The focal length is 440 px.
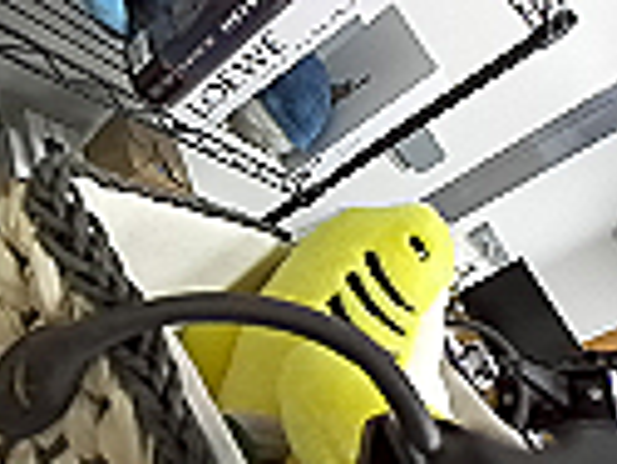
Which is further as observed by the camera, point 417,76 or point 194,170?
point 194,170

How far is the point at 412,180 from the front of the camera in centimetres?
170.6

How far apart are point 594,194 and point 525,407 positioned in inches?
113.78

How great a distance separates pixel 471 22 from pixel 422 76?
2.120 ft

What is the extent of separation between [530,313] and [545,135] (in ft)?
2.51

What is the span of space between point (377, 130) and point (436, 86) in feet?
0.33

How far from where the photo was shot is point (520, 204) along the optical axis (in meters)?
2.40

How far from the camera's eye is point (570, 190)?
8.113 ft

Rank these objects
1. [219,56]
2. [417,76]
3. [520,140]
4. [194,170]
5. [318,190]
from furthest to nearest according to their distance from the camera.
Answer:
1. [520,140]
2. [194,170]
3. [318,190]
4. [417,76]
5. [219,56]

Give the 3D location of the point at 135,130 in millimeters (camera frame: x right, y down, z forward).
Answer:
(-309, -181, 806)

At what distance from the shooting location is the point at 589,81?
1.52 meters

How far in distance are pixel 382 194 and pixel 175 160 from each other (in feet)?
3.38

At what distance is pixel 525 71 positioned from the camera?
1.34 metres

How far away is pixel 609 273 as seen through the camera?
3.97m

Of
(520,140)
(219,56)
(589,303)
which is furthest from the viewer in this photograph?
(589,303)

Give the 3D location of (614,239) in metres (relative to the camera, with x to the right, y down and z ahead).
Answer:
(2.837, 0.069, 4.012)

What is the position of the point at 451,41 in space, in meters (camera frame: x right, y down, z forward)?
(0.361, -0.478, 1.117)

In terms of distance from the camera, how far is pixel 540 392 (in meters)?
0.37

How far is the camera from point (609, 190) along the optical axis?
2.74 meters

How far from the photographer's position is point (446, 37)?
43.07 inches

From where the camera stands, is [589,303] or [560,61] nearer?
[560,61]

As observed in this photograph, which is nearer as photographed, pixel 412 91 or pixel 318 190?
pixel 412 91

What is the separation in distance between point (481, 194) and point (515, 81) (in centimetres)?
77.7
